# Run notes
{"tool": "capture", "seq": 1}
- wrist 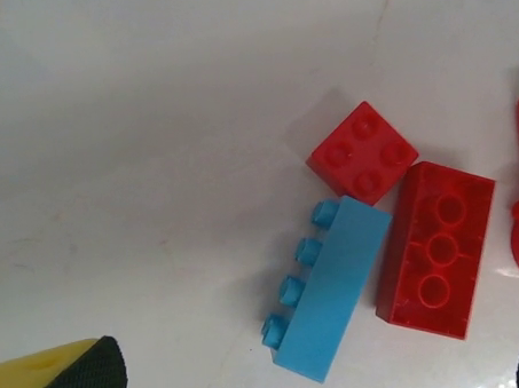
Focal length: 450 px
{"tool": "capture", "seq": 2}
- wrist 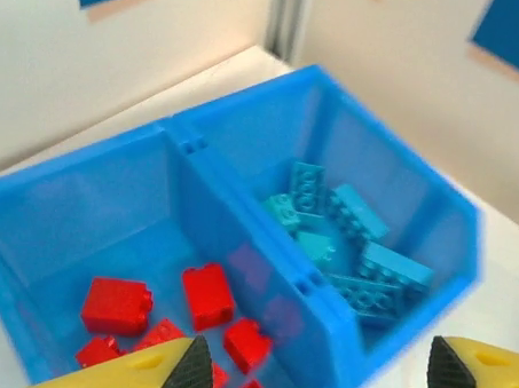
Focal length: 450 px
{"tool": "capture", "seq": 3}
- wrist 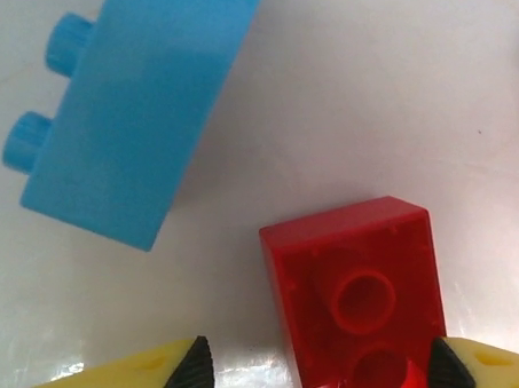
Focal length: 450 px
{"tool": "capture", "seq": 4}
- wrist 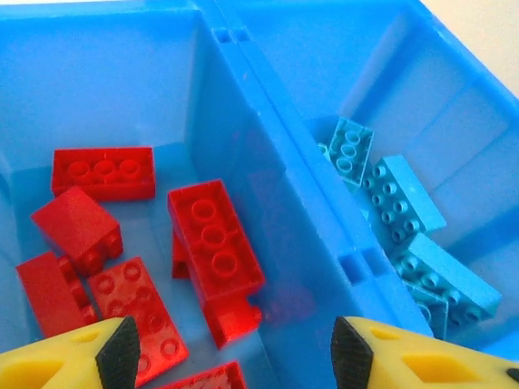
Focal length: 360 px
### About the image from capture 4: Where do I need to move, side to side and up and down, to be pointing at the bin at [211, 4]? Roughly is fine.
Left 13 millimetres, up 86 millimetres.

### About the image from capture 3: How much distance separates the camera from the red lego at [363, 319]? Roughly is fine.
~87 millimetres.

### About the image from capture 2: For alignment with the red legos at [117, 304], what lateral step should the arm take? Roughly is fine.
Left 145 millimetres.

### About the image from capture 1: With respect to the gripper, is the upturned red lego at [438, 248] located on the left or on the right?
Right.

